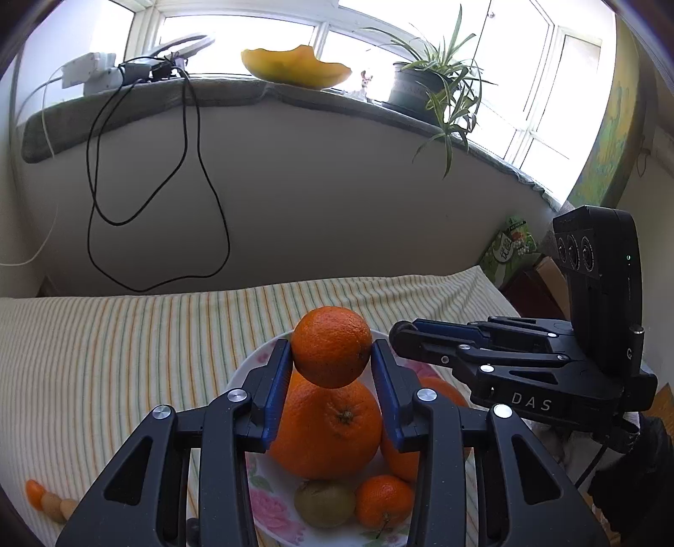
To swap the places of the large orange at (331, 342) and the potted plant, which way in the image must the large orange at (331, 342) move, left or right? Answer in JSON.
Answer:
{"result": "right"}
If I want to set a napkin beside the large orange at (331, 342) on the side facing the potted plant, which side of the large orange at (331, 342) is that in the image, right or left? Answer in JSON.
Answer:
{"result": "right"}
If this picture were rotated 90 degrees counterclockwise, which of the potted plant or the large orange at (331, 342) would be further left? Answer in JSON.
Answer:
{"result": "the potted plant"}
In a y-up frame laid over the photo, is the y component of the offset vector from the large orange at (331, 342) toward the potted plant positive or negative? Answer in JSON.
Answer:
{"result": "positive"}
